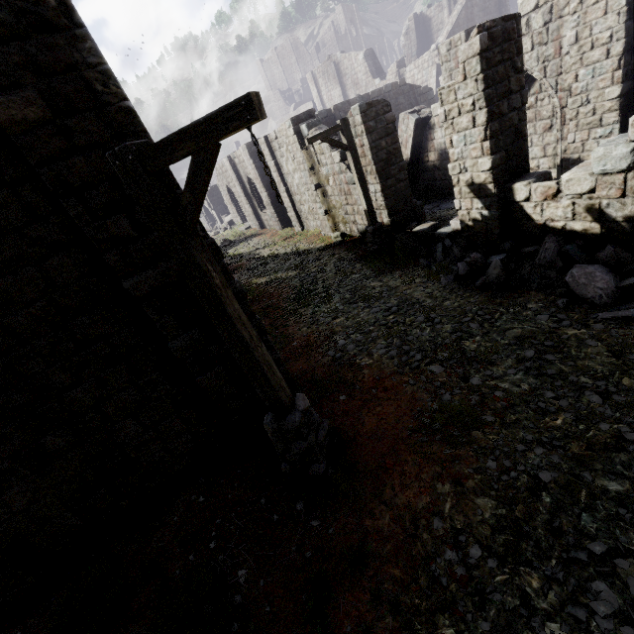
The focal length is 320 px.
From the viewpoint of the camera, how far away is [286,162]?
18.3 m

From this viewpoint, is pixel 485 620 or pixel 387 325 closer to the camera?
pixel 485 620

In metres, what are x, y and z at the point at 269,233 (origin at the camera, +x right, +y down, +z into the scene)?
(-3.80, -6.76, 25.59)

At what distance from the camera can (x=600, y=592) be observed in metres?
2.84

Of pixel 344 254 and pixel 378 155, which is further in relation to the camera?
pixel 344 254

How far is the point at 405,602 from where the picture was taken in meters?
3.26

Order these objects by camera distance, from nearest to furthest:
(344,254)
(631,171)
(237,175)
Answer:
(631,171), (344,254), (237,175)

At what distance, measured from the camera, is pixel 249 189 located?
26.8 metres

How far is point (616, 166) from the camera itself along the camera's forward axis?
230 inches

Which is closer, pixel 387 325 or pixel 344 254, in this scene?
pixel 387 325

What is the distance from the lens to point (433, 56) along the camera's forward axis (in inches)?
1121

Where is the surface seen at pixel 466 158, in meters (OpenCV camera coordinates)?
(3.78, -4.01, 8.05)

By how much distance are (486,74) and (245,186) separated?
925 inches

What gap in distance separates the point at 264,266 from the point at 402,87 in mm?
16287

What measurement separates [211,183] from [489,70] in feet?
246

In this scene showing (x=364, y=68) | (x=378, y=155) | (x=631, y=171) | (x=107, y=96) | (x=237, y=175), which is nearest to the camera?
(x=107, y=96)

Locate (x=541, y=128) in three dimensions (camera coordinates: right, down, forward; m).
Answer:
(7.99, -6.72, 11.28)

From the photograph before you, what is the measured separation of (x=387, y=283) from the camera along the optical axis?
9.94m

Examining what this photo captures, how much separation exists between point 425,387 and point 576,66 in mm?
10771

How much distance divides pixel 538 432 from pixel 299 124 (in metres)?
15.5

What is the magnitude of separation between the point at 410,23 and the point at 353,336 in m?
45.9

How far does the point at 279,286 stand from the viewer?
43.5ft

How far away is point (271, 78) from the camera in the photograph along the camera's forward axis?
229 feet
